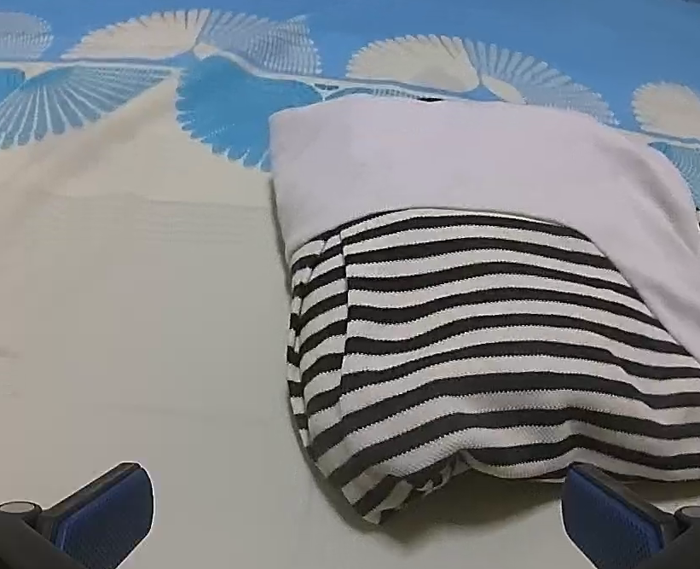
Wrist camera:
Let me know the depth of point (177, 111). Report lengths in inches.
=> Close to 20 inches.
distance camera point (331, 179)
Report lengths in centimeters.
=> It's about 35 centimeters away.
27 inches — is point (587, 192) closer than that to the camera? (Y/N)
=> Y
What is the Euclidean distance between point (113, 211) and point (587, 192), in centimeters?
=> About 30 centimeters, straight-line.
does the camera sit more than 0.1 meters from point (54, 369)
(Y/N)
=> Y
